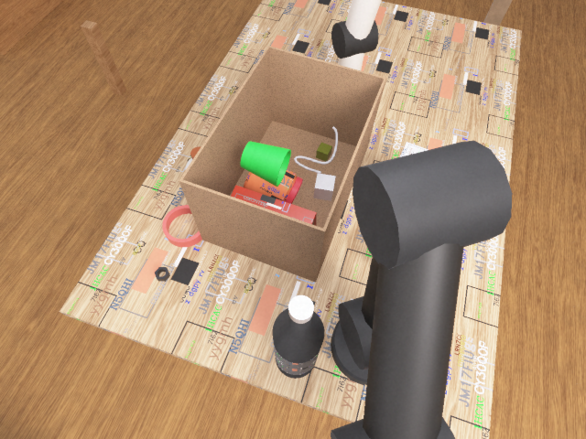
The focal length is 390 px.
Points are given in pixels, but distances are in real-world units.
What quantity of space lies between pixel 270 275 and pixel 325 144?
351 mm

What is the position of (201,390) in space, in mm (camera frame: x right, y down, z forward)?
(-306, 577, 1327)

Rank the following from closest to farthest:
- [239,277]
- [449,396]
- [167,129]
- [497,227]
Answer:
[497,227] < [449,396] < [239,277] < [167,129]

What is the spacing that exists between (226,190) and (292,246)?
252 mm

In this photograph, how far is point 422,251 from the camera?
0.355 m

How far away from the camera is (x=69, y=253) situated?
1569mm

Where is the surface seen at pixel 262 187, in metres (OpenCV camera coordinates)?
(-0.063, -0.066, 0.805)

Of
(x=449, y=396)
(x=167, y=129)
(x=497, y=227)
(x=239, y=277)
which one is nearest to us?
(x=497, y=227)

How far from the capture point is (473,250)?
33.53 inches

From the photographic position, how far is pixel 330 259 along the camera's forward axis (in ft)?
2.740

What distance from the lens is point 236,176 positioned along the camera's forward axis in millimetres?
911

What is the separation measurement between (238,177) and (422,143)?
1.547 ft

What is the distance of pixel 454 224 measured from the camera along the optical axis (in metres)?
0.346

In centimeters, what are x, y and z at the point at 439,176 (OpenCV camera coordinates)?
(12.8, -3.7, 34.5)

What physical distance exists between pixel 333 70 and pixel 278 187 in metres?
0.273

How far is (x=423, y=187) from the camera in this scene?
340 mm

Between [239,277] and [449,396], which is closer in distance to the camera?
[449,396]

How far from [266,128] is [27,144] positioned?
1.446 metres

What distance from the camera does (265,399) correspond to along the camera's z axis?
1.317 m

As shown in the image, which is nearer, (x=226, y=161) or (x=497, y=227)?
(x=497, y=227)

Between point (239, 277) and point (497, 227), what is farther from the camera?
point (239, 277)

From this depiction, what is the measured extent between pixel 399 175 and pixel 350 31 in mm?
666

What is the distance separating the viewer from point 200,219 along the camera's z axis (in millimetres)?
762
